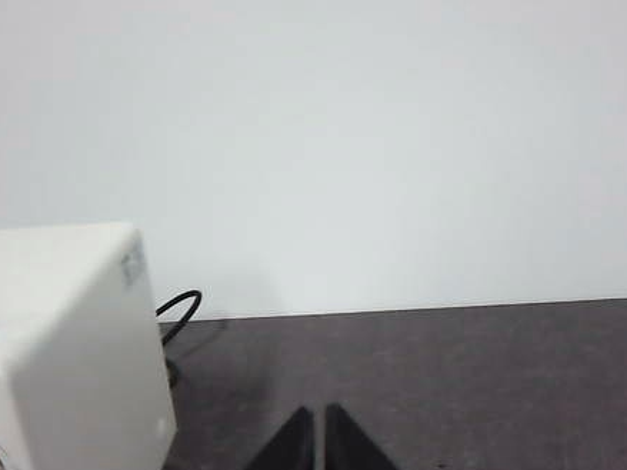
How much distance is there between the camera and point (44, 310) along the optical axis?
1.027 ft

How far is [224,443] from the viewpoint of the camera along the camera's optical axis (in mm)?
541

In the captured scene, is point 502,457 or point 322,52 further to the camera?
point 322,52

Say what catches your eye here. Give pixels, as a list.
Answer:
- black cable (192, 307)

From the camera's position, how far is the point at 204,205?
28.81 inches

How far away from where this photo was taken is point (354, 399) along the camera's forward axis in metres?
0.59

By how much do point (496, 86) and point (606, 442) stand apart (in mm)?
367

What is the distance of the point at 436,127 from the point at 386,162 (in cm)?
6.4

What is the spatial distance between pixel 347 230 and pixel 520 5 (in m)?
0.29

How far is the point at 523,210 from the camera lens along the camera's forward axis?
723 millimetres

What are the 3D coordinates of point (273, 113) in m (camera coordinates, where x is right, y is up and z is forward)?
(-0.043, 0.130, 0.697)

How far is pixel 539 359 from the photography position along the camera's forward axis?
2.083 ft

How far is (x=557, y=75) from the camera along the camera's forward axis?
2.217 ft

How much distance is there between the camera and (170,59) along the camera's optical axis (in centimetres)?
68.2

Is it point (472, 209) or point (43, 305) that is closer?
point (43, 305)

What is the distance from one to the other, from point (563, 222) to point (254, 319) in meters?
0.37

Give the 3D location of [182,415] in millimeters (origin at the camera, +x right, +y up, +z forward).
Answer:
(-121, -166, 586)

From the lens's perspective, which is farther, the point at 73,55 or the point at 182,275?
the point at 182,275
